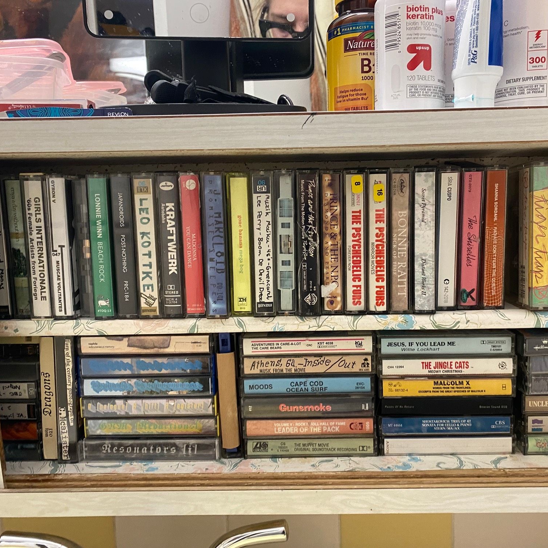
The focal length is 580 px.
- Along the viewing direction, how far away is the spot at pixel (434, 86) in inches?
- around 16.9 in
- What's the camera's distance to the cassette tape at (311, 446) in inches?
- around 18.9 in
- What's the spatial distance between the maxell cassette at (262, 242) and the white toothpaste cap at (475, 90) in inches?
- around 7.7 in
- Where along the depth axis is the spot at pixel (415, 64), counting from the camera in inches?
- around 16.6 in
